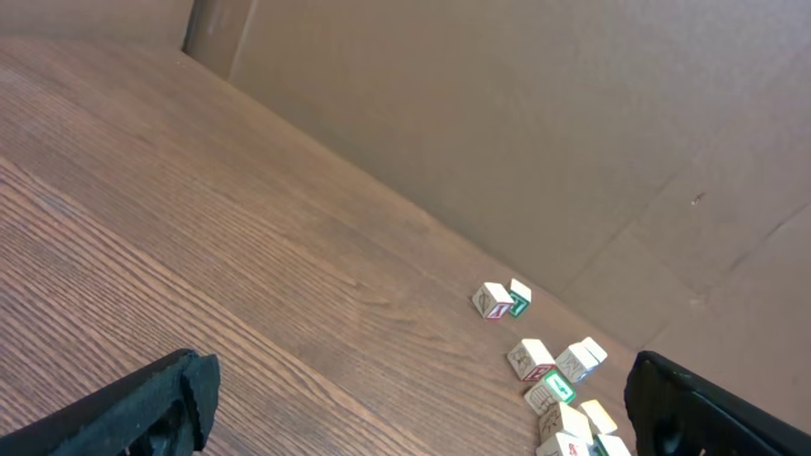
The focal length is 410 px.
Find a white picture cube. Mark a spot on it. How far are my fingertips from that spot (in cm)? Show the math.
Where the fingertips would meet: pixel (402, 374), depth ≈ 9.5 cm
White picture cube: pixel (564, 419), depth ≈ 34.7 cm
Forward = object depth - fingertip depth = 34.7 - 9.5 = 25.2 cm
Right of the fingertips ≈ 13.5 cm
Down from the fingertips ≈ 12.8 cm
Distance = sqrt(forward^2 + right^2 + down^2) = sqrt(25.2^2 + 13.5^2 + 12.8^2) = 31.3 cm
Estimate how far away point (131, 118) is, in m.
0.434
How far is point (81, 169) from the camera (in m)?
0.339
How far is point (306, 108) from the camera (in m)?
0.669
